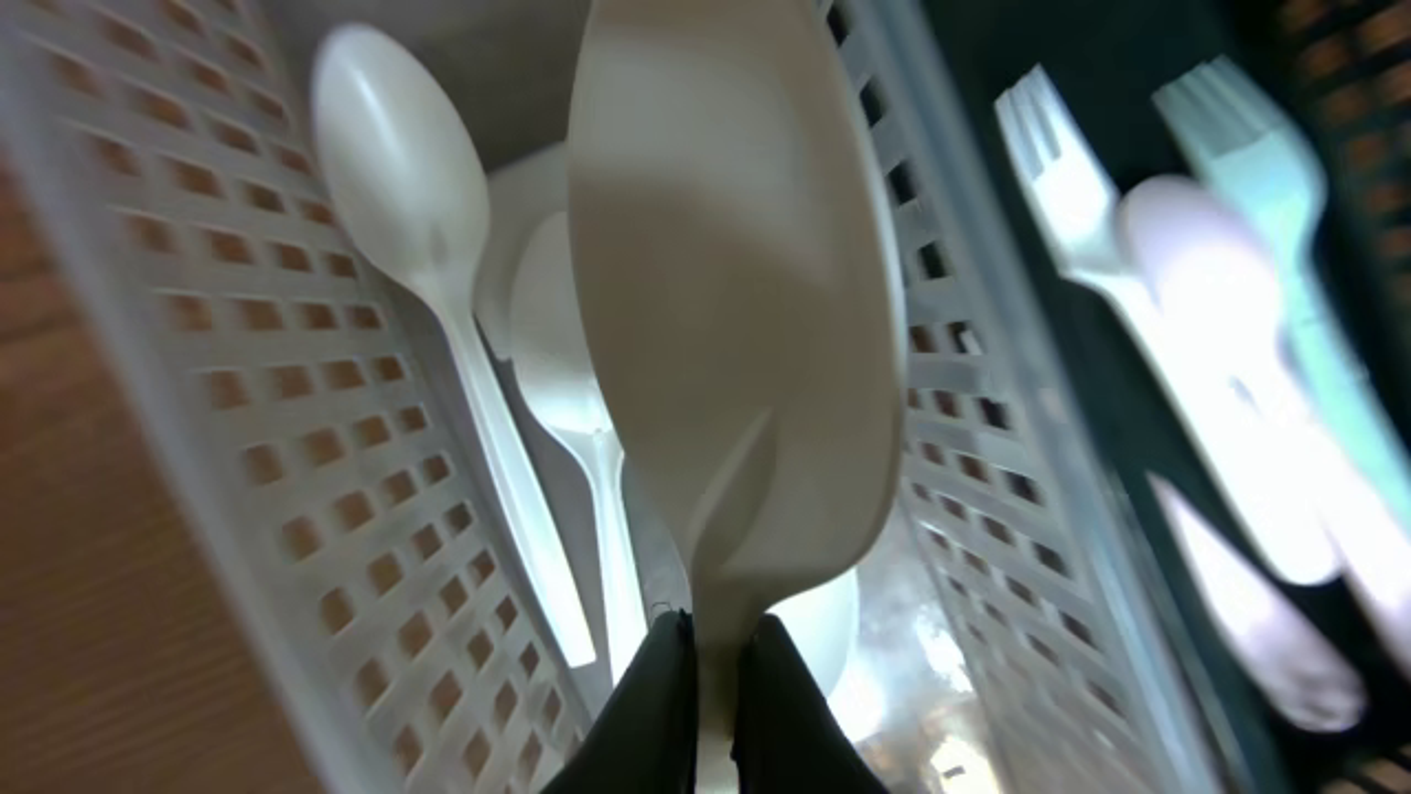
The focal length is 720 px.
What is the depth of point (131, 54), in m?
0.124
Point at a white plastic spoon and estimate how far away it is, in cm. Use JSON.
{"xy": [400, 162], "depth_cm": 17.5}
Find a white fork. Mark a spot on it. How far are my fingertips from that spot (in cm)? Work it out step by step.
Where the fingertips would meet: at (702, 652), depth ≈ 9.5 cm
White fork: at (1070, 195), depth ≈ 18.8 cm
Ahead = object depth - fingertip depth = 18.8 - 9.5 = 9.3 cm
Right of the fingertips ≈ 9.6 cm
Down from the fingertips ≈ -8.8 cm
Straight-line distance = sqrt(ahead^2 + right^2 + down^2) = sqrt(9.3^2 + 9.6^2 + (-8.8)^2) = 16.0 cm
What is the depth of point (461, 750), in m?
0.131
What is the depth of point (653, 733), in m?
0.062
